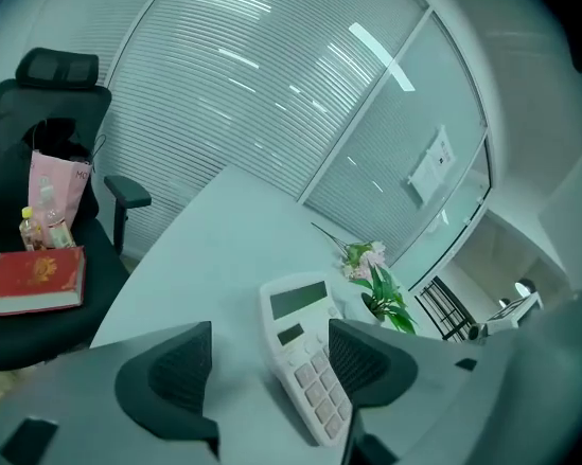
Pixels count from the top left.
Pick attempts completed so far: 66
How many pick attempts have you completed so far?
66 pick attempts
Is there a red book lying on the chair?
Yes, there is.
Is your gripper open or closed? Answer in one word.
Open
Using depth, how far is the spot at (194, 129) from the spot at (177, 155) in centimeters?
approximately 13.6 cm
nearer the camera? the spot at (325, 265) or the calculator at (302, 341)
the calculator at (302, 341)
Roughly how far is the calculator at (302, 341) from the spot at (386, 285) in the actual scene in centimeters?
approximately 15.2 cm
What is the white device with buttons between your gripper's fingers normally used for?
It is used for doing arithmetic.
